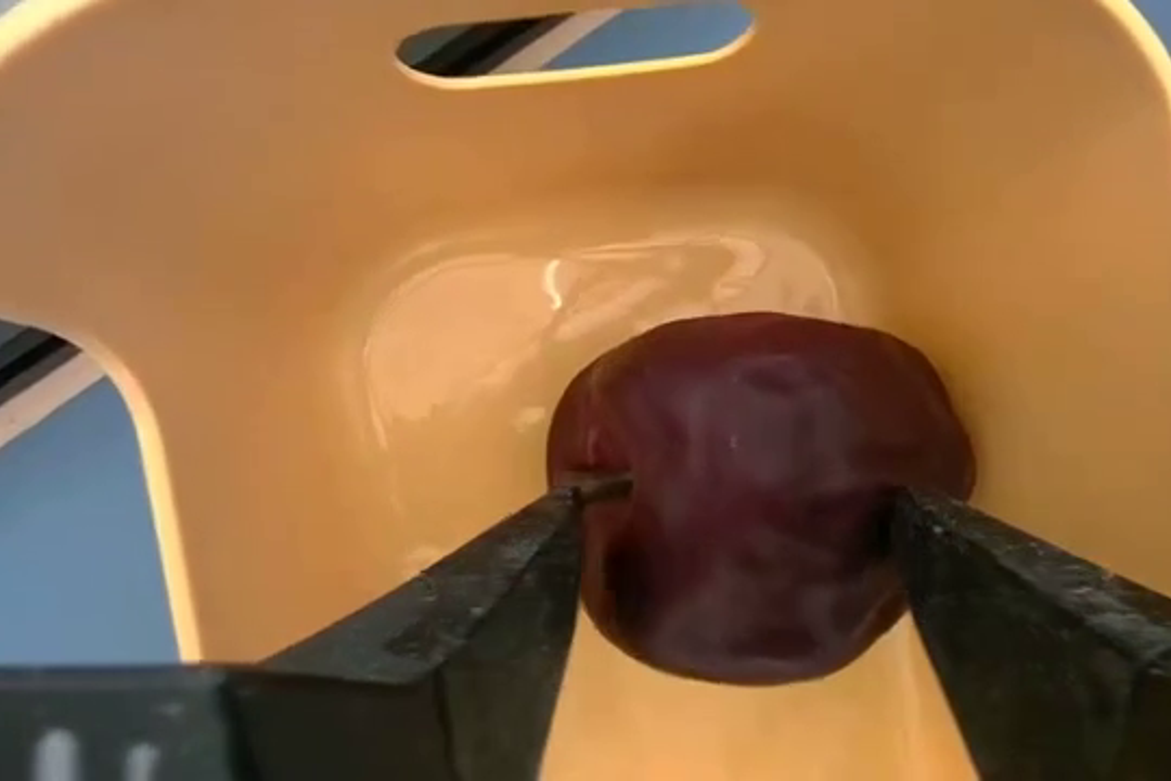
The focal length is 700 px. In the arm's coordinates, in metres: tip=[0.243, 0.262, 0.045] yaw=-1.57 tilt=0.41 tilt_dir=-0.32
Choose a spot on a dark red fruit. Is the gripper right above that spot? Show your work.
Dark red fruit: at (757, 480)
Spot straight below the gripper: (755, 519)
Error right in the image ~ -0.001 m
Error up in the image ~ 0.007 m
Image right, in the arm's axes = (cos(yaw), sin(yaw)) = (cos(-1.57), sin(-1.57)) = (0.001, -1.000)
Image up, in the arm's axes = (-sin(yaw), cos(yaw)) = (1.000, 0.001)
Move = error right * image right + error up * image up = -0.001 * (0.001, -1.000) + 0.007 * (1.000, 0.001) = (0.007, 0.001) m
New position = tip + move = (0.243, 0.262) + (0.007, 0.001) = (0.250, 0.263) m
Distance to move = sqrt(0.007**2 + 0.001**2) = 0.007 m
Lined up (within 0.02 m)? 0.007 < 0.02, so yes
